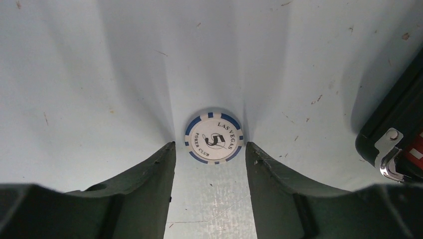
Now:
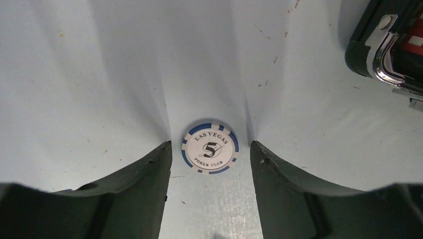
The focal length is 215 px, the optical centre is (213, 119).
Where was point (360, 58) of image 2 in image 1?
[369, 152]
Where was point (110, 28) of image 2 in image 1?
[156, 109]
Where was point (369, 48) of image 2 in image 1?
[378, 151]
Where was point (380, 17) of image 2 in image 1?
[388, 127]
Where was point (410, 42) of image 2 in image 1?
[411, 152]
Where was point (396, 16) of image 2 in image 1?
[402, 135]
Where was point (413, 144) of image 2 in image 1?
hidden
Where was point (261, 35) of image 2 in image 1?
[287, 120]
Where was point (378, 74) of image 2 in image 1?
[382, 169]
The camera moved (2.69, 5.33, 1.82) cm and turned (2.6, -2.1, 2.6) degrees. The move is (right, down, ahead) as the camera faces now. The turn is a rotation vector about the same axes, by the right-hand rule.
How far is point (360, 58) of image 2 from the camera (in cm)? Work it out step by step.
Same point in image 1: (369, 152)
Lens distortion: small
Corrected for the turn = (369, 152) rotated by (-2.6, 2.1, -2.6) degrees = (384, 156)
Parallax in y = 156 − 58 = 98 px
Pixels from centre = 156 − 119 = 37 px
Depth = (focal length × move down − pixels from centre × move ahead) / parallax = (215 × 5.33 − 37 × 1.82) / 98 = (1145.95 − 67.34) / 98 = 1078.61 / 98 = 11.0 cm
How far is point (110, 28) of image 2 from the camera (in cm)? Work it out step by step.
Same point in image 1: (156, 109)
Lens distortion: small
Corrected for the turn = (156, 109) rotated by (-2.6, 2.1, -2.6) degrees = (164, 121)
Parallax in y = 121 − 28 = 93 px
Pixels from centre = 121 − 119 = 2 px
Depth = (focal length × move down − pixels from centre × move ahead) / parallax = (215 × 5.33 − 2 × 1.82) / 93 = (1145.95 − 3.64) / 93 = 1142.31 / 93 = 12.3 cm
